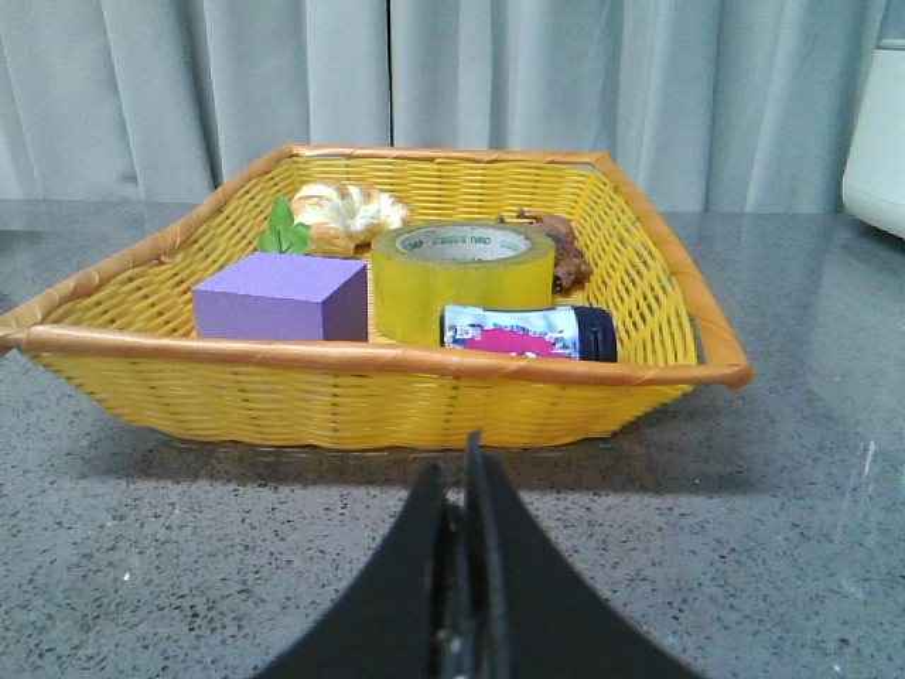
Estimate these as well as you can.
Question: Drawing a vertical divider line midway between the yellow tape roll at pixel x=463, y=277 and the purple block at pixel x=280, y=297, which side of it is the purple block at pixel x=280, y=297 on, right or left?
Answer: Left.

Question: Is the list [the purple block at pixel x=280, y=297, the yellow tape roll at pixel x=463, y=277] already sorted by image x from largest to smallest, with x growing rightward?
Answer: No.

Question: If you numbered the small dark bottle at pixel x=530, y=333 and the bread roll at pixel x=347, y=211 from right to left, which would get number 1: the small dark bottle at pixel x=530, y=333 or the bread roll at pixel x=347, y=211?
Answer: The small dark bottle.

